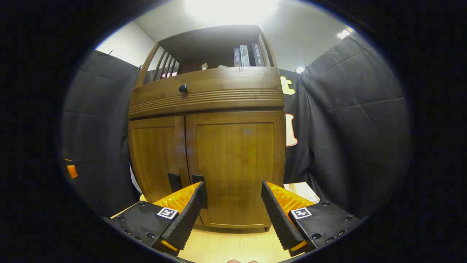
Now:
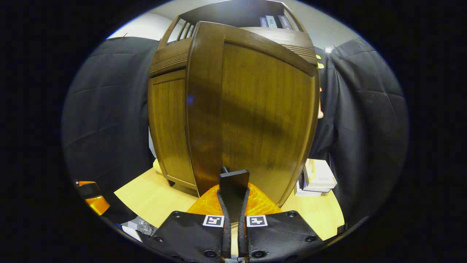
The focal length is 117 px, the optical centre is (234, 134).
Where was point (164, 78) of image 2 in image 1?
[143, 123]
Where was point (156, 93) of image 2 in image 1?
[136, 138]
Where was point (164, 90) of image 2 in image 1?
[144, 136]
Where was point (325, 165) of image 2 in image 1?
[305, 186]
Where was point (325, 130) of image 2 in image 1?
[301, 154]
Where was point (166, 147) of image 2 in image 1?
[151, 185]
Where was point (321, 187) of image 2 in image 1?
hidden
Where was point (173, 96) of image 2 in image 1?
[152, 144]
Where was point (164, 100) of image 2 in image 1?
[145, 146]
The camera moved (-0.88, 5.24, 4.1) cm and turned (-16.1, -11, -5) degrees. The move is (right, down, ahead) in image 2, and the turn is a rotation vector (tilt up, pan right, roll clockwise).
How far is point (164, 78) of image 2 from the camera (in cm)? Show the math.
In image 1: (143, 123)
Lens distortion: too large to triangulate
Depth ≈ 29.0 cm
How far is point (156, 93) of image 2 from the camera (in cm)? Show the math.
In image 1: (136, 138)
Lens distortion: too large to triangulate
Depth ≈ 31.9 cm
